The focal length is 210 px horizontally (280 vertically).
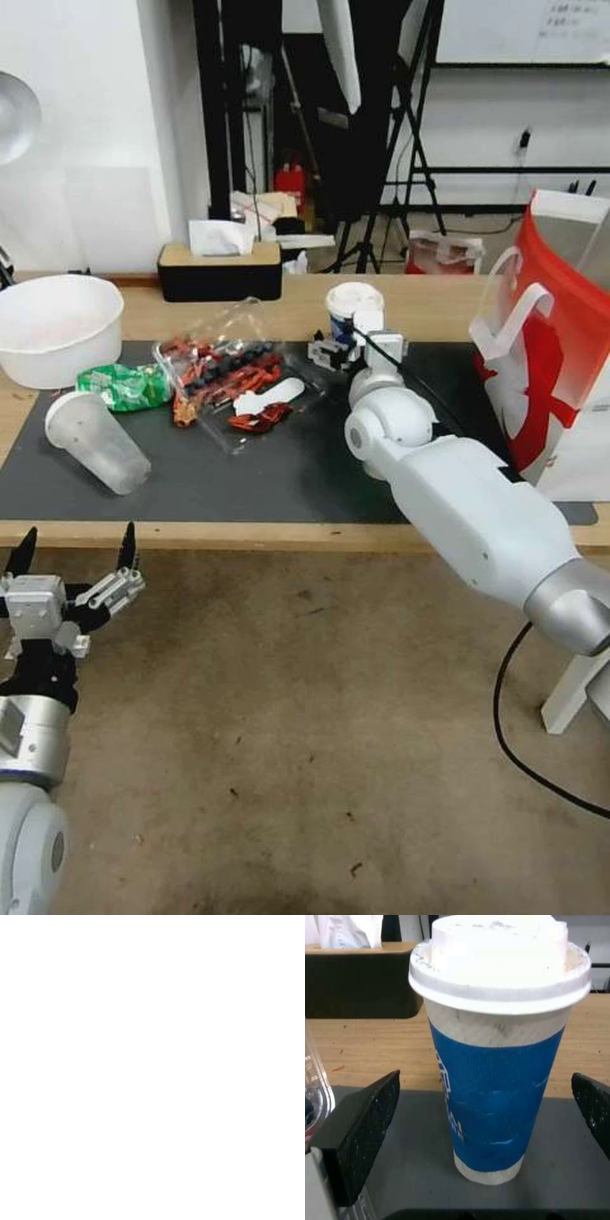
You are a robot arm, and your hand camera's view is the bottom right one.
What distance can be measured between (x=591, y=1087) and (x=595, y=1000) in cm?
34.5

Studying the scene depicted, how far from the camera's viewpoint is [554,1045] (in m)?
0.104

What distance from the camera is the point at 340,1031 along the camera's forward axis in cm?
32.9

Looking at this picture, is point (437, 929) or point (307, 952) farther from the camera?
point (307, 952)

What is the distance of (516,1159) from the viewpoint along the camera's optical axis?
0.145 metres

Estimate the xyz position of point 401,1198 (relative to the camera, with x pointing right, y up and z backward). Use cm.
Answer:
(-4.1, -7.3, -15.5)

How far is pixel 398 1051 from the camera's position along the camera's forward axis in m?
0.285

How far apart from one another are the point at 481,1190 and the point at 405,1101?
0.347 ft

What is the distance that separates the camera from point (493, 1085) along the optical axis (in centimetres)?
10.5

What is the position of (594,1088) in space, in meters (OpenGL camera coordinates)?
(0.069, -0.008, -0.099)

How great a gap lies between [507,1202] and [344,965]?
326 millimetres

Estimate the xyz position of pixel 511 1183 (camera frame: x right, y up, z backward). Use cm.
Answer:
(4.2, -6.8, -15.7)

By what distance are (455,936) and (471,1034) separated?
34 millimetres

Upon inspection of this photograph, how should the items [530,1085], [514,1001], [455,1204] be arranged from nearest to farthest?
[514,1001], [530,1085], [455,1204]

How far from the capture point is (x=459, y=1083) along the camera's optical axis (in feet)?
0.372

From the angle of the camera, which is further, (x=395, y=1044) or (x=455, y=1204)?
(x=395, y=1044)

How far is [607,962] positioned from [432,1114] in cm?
261.4

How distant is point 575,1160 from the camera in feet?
0.543

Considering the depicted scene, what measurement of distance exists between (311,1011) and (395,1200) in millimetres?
317

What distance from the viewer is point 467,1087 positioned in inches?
4.38

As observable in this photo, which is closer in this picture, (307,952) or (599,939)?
(307,952)

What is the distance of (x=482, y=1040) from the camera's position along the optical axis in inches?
3.69

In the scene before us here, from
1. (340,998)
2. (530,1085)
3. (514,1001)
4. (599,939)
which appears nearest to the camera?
(514,1001)
